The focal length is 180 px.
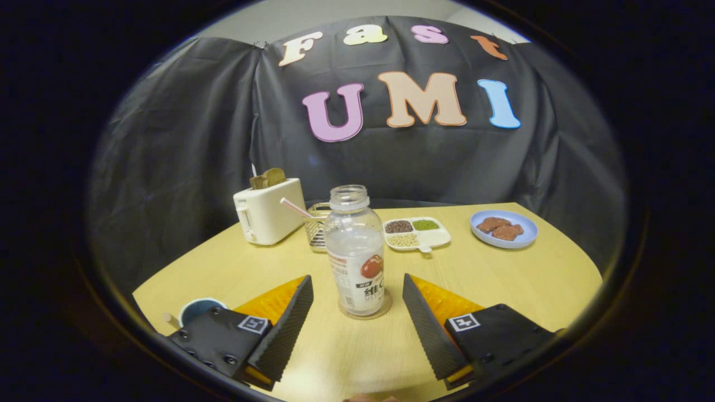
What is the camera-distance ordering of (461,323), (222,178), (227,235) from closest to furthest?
(461,323), (227,235), (222,178)

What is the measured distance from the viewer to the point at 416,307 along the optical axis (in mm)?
102

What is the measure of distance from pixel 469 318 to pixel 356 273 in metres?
0.124

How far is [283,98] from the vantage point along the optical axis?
746mm

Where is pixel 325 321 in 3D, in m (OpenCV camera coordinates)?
(-0.049, 0.176, 0.199)

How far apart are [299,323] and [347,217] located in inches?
4.27

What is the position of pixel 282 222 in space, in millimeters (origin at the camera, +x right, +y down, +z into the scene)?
(-211, 44, 457)

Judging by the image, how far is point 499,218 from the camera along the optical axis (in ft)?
1.328

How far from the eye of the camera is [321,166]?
2.658ft

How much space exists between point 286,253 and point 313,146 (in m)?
0.609

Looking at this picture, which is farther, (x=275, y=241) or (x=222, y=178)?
(x=222, y=178)

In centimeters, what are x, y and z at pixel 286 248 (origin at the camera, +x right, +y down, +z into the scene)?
(-18.4, 11.3, 40.9)

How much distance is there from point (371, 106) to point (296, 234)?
64.2cm

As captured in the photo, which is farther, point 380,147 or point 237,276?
point 380,147

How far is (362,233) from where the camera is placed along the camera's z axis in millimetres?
164

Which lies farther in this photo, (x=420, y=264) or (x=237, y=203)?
(x=237, y=203)

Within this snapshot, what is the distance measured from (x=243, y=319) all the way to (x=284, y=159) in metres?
0.934

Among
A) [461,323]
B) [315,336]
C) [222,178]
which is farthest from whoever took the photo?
[222,178]

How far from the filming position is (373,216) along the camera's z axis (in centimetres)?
17.5

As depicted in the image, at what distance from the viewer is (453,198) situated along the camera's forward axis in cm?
69.3

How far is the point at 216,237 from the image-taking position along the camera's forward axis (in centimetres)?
50.2

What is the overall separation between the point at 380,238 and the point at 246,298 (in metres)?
0.273

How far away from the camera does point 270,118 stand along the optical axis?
792 mm
